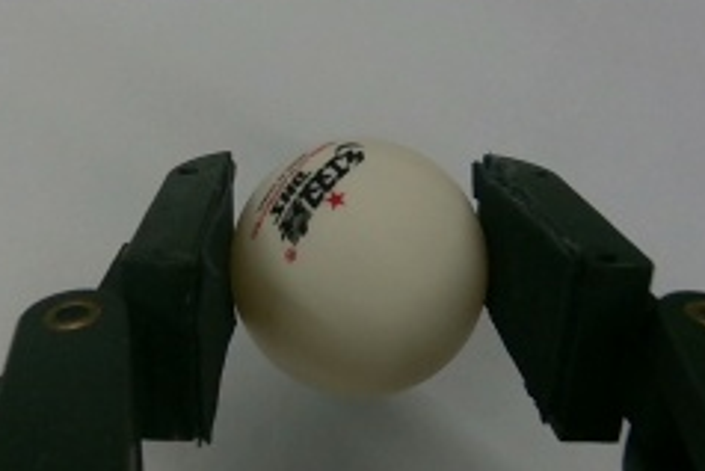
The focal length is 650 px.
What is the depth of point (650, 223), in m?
0.165
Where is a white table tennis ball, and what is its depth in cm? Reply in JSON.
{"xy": [359, 265], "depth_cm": 8.1}
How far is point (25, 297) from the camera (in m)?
0.143
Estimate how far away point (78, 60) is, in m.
0.174
